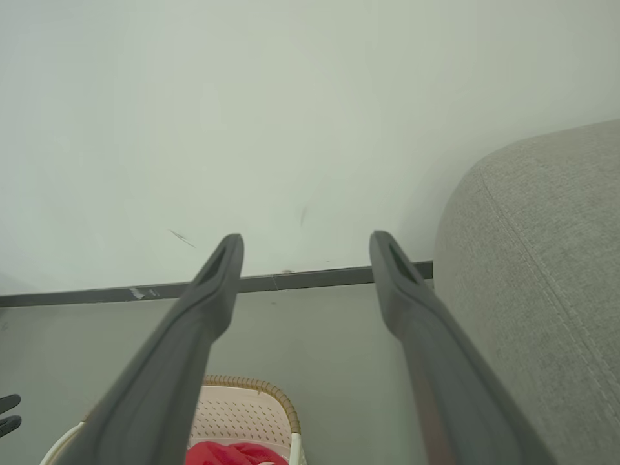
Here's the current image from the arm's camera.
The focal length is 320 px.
How far are point x=113, y=429 and point x=189, y=398 from each other? (in inches) 0.7 inches.
What's the range from the camera to point x=113, y=429? (in inches) 2.1 inches.
Need depth of point x=125, y=33 from the camera. (in inches) 15.3 inches.
point x=139, y=198 further from lens than point x=477, y=143
True or false? True.
Point x=364, y=276 to point x=477, y=143, how far? (in inches) 12.2 inches.
Quick one: point x=189, y=398 nearer the lens than point x=467, y=267? True or false? True.
I'd like the distance from the camera to point x=364, y=276. (in inches) 25.3 inches.
